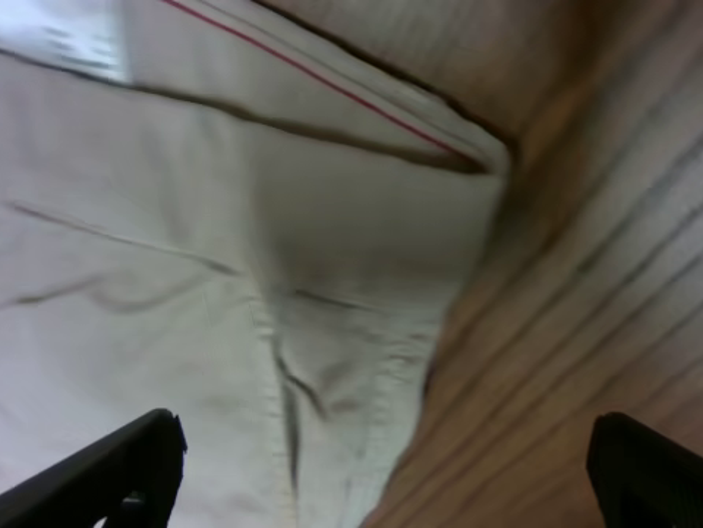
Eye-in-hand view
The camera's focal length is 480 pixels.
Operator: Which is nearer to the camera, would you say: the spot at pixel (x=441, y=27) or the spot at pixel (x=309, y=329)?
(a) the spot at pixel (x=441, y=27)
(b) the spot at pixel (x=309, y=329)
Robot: (a) the spot at pixel (x=441, y=27)
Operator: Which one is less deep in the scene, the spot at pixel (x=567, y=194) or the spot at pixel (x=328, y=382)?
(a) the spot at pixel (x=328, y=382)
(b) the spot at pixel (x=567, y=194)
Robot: (b) the spot at pixel (x=567, y=194)
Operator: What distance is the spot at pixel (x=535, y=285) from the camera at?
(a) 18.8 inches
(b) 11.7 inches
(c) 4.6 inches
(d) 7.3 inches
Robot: (c) 4.6 inches
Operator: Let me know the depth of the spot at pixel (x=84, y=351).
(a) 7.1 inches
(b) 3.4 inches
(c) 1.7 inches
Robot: (a) 7.1 inches
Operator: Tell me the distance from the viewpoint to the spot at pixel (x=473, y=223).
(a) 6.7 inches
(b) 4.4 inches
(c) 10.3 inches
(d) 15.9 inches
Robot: (b) 4.4 inches
